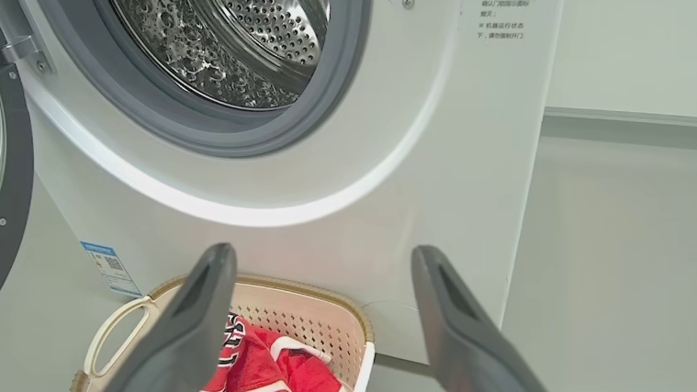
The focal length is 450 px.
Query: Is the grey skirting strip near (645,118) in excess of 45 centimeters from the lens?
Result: yes
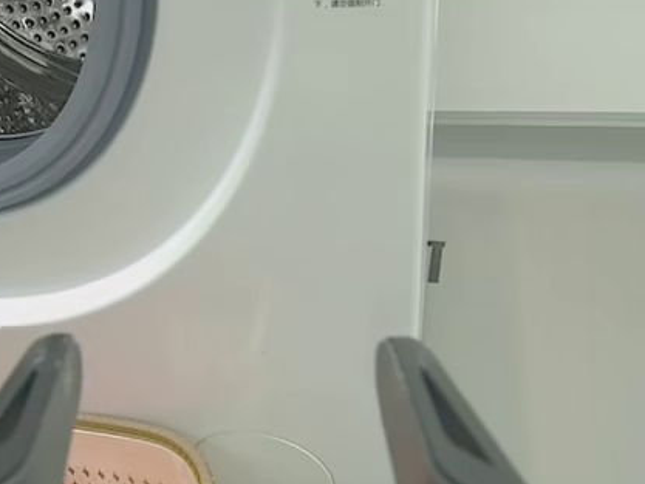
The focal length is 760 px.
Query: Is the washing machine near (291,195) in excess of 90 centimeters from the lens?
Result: no
